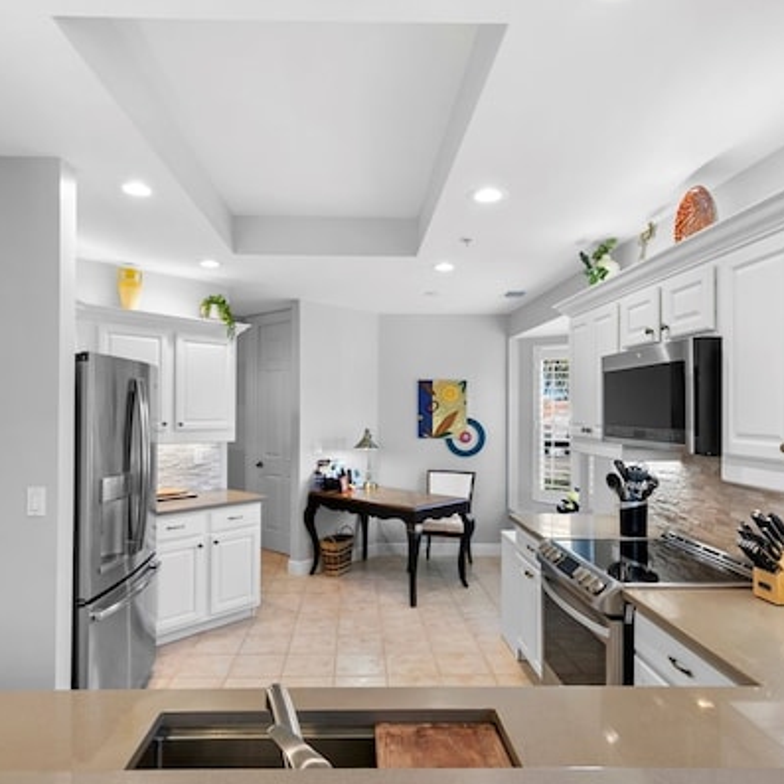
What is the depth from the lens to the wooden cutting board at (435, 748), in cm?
106.1
